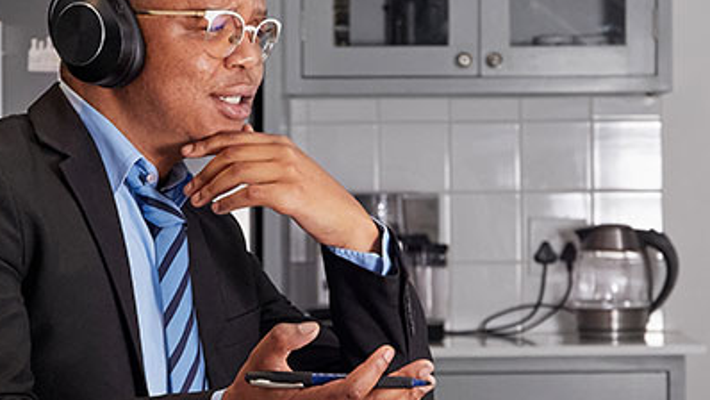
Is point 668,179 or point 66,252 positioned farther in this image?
point 668,179

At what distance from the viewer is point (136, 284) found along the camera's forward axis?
158 centimetres

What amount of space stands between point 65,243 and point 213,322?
246 millimetres

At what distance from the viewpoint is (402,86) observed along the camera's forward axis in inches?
129

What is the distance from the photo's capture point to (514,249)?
3.59 meters

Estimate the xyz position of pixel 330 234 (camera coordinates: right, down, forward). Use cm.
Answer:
(-3, 4, 164)

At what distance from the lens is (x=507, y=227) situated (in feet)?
11.8

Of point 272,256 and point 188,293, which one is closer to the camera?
point 188,293

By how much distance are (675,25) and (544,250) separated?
2.12 ft

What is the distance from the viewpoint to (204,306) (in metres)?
1.67

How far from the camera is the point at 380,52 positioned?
326cm

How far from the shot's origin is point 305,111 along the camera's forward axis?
140 inches

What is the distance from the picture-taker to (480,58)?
3271 mm

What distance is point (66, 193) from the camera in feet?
4.99

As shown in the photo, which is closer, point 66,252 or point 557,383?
point 66,252

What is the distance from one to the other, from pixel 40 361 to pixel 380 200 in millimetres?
2069

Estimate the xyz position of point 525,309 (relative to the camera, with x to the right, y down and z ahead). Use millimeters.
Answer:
(411, 265, 3564)

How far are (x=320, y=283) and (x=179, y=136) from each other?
6.29ft

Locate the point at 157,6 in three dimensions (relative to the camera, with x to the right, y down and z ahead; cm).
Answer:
(-21, -21, 158)

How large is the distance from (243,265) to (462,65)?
1.54 metres

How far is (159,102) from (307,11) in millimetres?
1666
